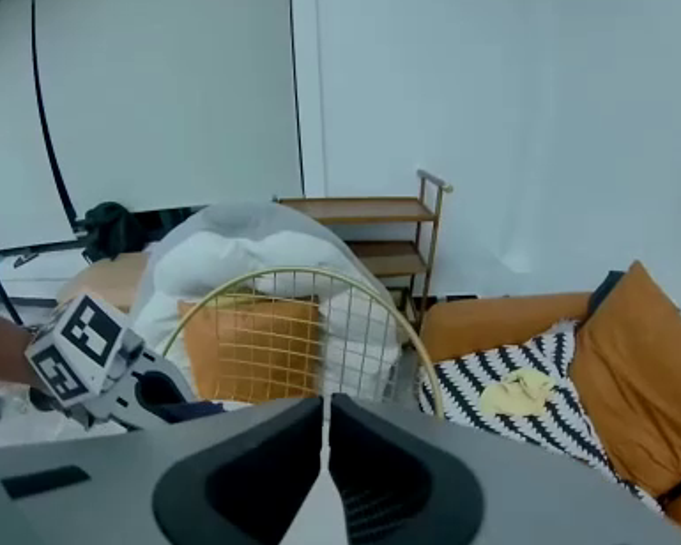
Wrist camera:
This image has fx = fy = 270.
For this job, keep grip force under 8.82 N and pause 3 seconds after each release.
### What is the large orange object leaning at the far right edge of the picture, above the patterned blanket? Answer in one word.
Cushion

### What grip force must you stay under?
8.82 N

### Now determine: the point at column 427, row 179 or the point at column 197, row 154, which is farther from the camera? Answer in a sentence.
Measured from the camera, the farther of the point at column 427, row 179 and the point at column 197, row 154 is the point at column 197, row 154.

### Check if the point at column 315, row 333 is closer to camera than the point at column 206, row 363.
no

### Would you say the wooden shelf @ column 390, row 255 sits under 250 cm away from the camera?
yes

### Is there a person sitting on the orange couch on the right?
No, nobody is sitting there.

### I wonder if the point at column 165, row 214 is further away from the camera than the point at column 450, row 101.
yes

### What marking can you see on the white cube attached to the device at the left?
It has black square markers with blocky white patterns inside them.

